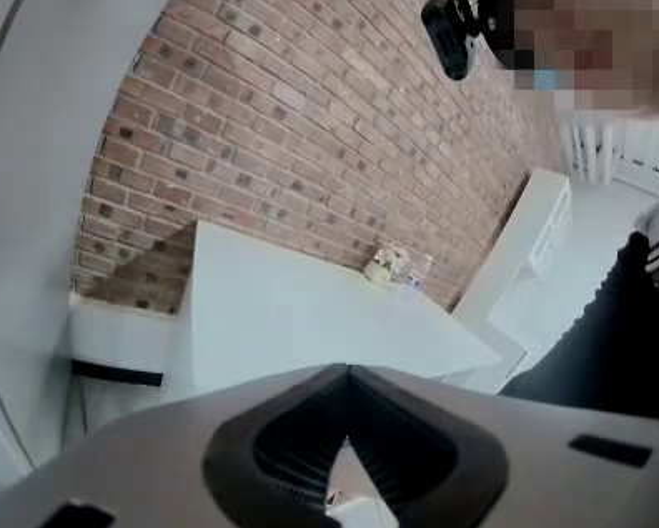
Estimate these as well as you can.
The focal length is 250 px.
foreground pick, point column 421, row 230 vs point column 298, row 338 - point column 298, row 338
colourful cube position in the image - not in frame
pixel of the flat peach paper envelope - not in frame
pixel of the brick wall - column 282, row 110
